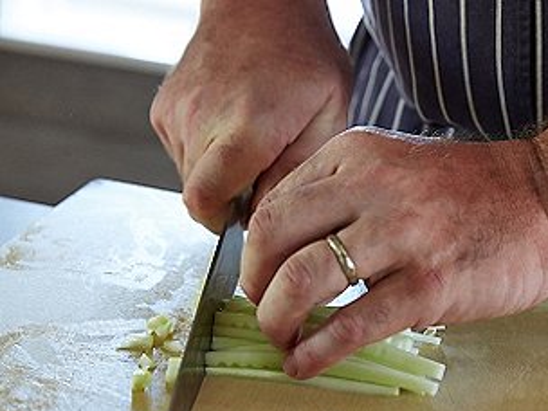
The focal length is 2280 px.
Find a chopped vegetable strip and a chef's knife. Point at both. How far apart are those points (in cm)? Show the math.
Chopped vegetable strip: at (343, 375), depth ≈ 91.2 cm
Chef's knife: at (202, 328), depth ≈ 91.5 cm
Offset in the image plane ≈ 6.0 cm
Depth offset = 91.5 - 91.2 = 0.3 cm
Straight-line distance = sqrt(offset in the image plane^2 + depth offset^2) = sqrt(6.0^2 + 0.3^2) = 6.0 cm
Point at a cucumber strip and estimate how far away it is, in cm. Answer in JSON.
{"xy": [337, 370], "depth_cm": 91.2}
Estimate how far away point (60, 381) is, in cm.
90.5
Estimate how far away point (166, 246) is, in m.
1.046
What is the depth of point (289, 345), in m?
0.915
